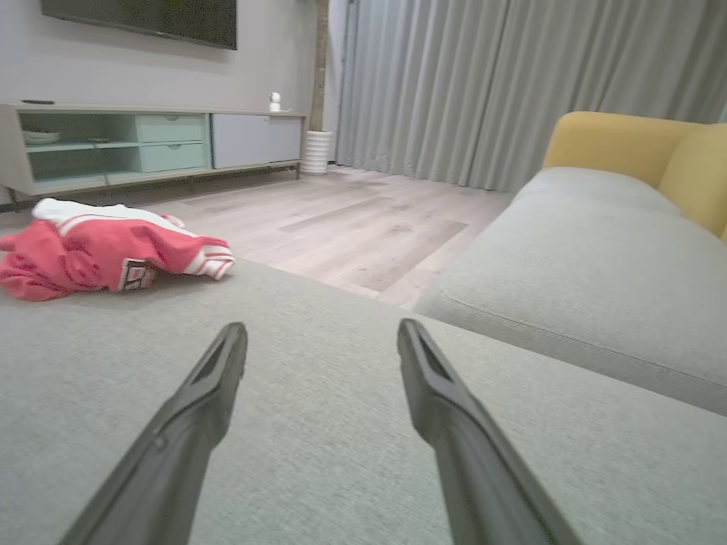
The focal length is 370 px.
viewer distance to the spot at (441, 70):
3.50 m
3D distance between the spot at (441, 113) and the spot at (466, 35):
0.61 m
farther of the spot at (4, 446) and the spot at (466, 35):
the spot at (466, 35)
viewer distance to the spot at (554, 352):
0.48 m
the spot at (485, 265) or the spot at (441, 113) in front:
the spot at (485, 265)
